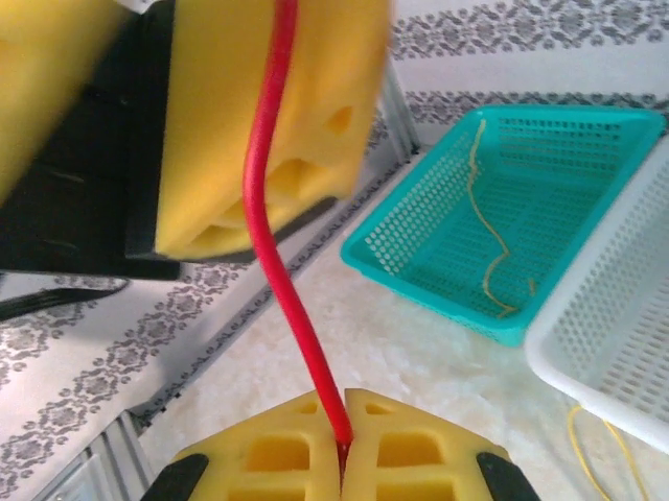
**Guess how far the spot at pixel (555, 173) is from the lens. Use centimeters.**
roughly 60cm

**Guess how far the spot at pixel (322, 450) is from the lens. Use centimeters.**
roughly 7cm

**Guess how far the spot at pixel (577, 245) is from the lens. Use centimeters.**
roughly 40cm

**Guess how far the spot at pixel (128, 343) is from the lens. Use centimeters.**
roughly 64cm

**Guess how far the spot at pixel (613, 237) is from the lens. Use centimeters.**
roughly 40cm

**Guess how far the spot at pixel (351, 112) is from the lens. Use centimeters.**
roughly 6cm

**Next, the distance between the spot at pixel (128, 343) and the spot at pixel (577, 245). Use centimeters.**
roughly 63cm

